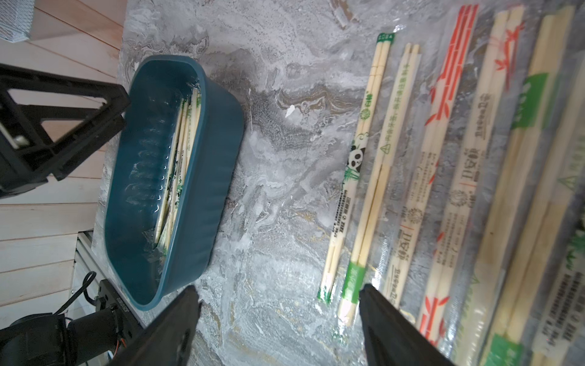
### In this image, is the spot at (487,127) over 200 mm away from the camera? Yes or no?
No

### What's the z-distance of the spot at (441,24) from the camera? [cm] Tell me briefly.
In camera coordinates, the spot at (441,24) has a depth of 13.9 cm.

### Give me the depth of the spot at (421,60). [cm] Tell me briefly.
From where the picture was taken, the spot at (421,60) is about 14.2 cm away.

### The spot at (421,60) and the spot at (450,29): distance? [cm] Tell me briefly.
As the crow flies, the spot at (421,60) to the spot at (450,29) is 2.2 cm.

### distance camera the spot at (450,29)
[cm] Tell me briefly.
Measured from the camera, the spot at (450,29) is 13.5 cm away.

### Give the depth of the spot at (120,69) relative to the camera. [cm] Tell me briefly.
Along the camera's viewing axis, the spot at (120,69) is 44.6 cm out.

